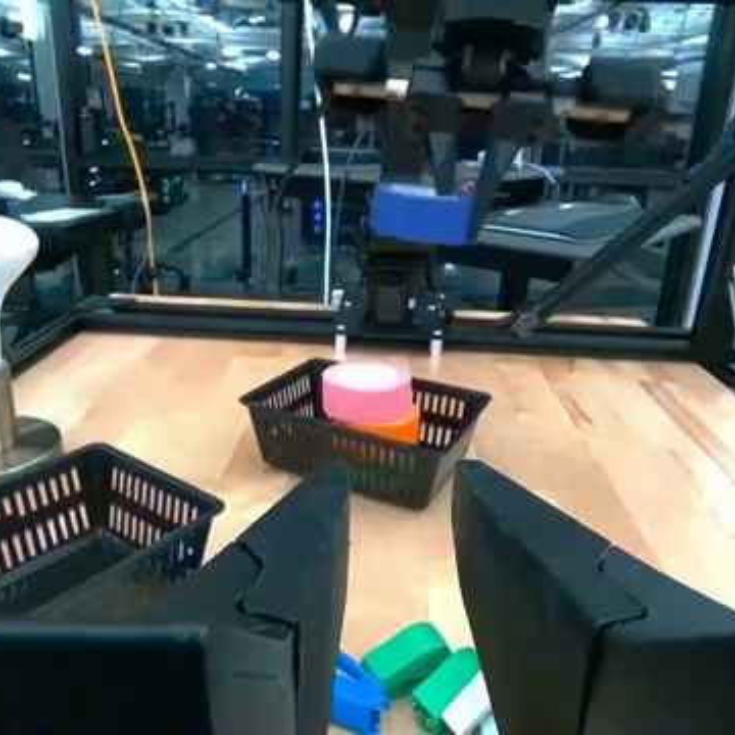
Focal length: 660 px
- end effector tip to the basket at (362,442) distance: 328 mm
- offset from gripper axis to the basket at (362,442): right: 6 mm / down: 134 mm
